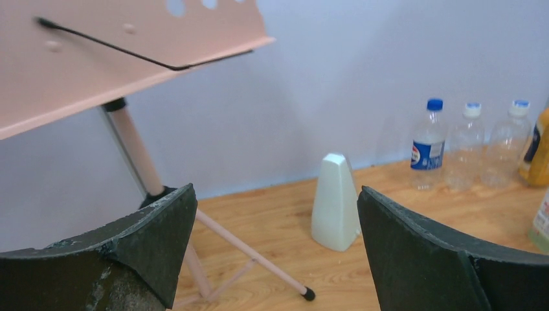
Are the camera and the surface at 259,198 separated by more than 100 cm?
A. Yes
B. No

B.

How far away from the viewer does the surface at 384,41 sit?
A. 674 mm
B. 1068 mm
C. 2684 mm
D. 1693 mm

A.

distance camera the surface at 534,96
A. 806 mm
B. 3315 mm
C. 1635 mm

A.

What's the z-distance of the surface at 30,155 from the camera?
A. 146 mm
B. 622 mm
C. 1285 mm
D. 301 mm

B.

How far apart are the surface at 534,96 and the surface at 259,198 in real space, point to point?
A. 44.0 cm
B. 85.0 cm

B.

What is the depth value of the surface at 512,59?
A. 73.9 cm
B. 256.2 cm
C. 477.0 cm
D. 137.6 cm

A.

